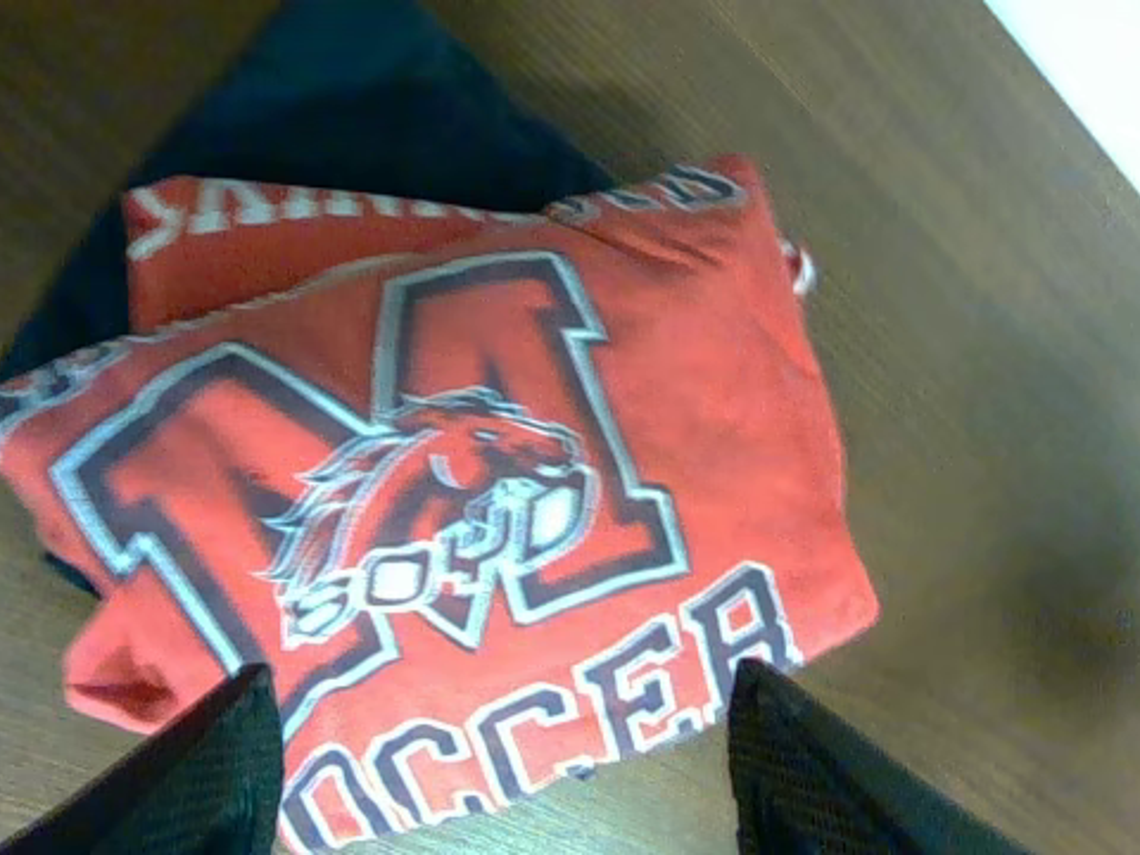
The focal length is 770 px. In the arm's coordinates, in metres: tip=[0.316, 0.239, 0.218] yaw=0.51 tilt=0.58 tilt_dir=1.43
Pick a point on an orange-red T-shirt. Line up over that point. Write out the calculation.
Orange-red T-shirt: pixel (442, 483)
Going straight down, the gripper lands at: (345, 557)
Error right in the picture ≈ 0.025 m
Error up in the picture ≈ 0.019 m
Picture right, in the arm's axes = (cos(yaw), sin(yaw)) = (cos(0.51), sin(0.51)) = (0.873, 0.488)
Picture up, in the arm's axes = (-sin(yaw), cos(yaw)) = (-0.488, 0.873)
Move = error right · picture right + error up · picture up = 0.025 · (0.873, 0.488) + 0.019 · (-0.488, 0.873) = (0.013, 0.029) m
New position = tip + move = (0.316, 0.239) + (0.013, 0.029) = (0.329, 0.268) m
Distance to move = √(0.013² + 0.029²) = 0.032 m
Lined up before moving (within 0.02 m)? 0.032 ≥ 0.02, so no
